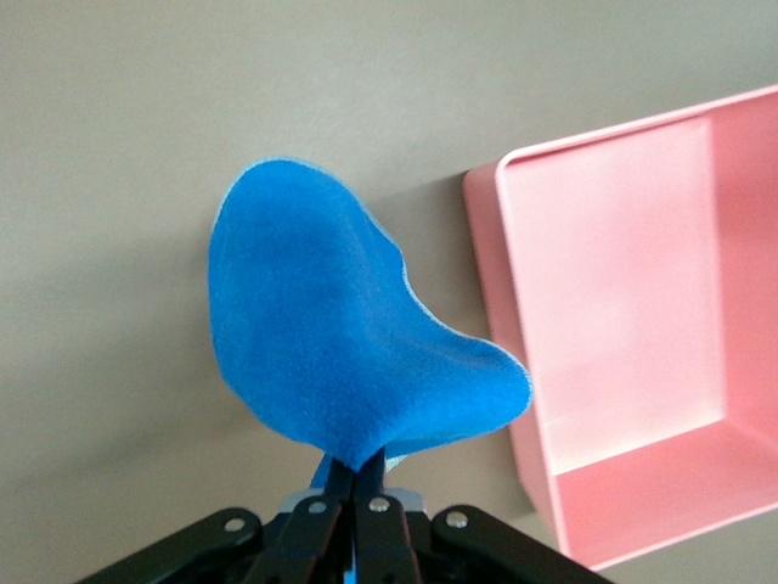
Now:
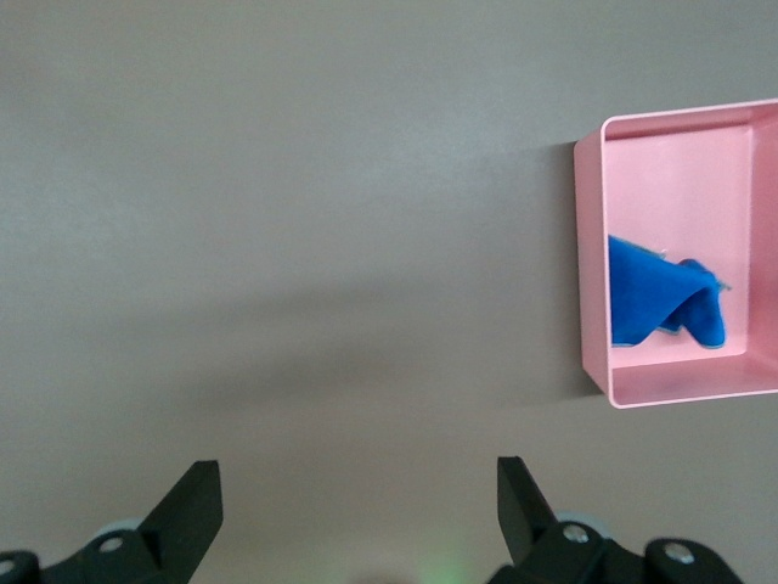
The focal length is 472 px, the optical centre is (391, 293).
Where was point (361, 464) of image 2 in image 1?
out of view
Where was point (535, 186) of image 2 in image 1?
[414, 249]
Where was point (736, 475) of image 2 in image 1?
[725, 560]
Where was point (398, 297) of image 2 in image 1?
[235, 445]
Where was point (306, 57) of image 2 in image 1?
out of view
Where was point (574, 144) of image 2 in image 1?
[464, 177]
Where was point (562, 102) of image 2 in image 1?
[434, 114]
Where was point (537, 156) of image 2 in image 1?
[410, 203]
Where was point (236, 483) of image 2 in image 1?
out of view
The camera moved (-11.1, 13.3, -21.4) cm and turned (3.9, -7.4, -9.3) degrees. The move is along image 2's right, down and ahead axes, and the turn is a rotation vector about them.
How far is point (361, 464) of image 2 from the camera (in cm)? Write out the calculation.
In image 1: out of view, so can't triangulate
Depth by eye: about 65.8 cm
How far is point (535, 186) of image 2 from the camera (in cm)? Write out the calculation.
In image 1: (414, 249)
Lens distortion: small
Without the rotation = (414, 249) rotated by (-3.9, 7.4, 9.3) degrees = (480, 290)
Shift in y = 290 - 186 = 104 px
Pixels from centre = 290 - 293 = -3 px
Depth = (focal length * move down - pixels from centre * move ahead) / shift = (472 * 13.3 - (-3) * (-21.4)) / 104 = (6277.6 - 64.2) / 104 = 6213.4 / 104 = 59.7 cm
